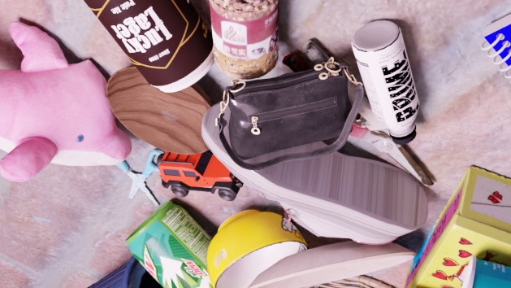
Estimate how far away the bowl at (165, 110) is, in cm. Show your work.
Opposite edges: (106, 96), (202, 124)
Actual size across the line of sight ≈ 9.9 cm
Apparent size = √((202 − 106)² + (124 − 96)²) = 100 px
Focal length ≈ 750 px
Depth = focal length × actual size ÷ apparent size = 750 × 9.9 ÷ 100 = 74.2 cm
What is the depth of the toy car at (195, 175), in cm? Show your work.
Opposite edges: (160, 176), (242, 183)
Actual size across the line of sight ≈ 8.8 cm
Apparent size = √((242 − 160)² + (183 − 176)²) = 82 px
Depth = focal length × actual size ÷ apparent size = 750 × 8.8 ÷ 82 = 80.5 cm
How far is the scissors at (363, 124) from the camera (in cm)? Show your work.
Opposite edges: (304, 46), (427, 186)
Actual size across the line of sight ≈ 17.3 cm
Apparent size = √((427 − 304)² + (186 − 46)²) = 186 px
Depth = focal length × actual size ÷ apparent size = 750 × 17.3 ÷ 186 = 69.8 cm
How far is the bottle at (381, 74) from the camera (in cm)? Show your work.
Opposite edges: (372, 21), (406, 143)
Actual size across the line of sight ≈ 10.7 cm
Apparent size = √((406 − 372)² + (143 − 21)²) = 127 px
Depth = focal length × actual size ÷ apparent size = 750 × 10.7 ÷ 127 = 63.2 cm
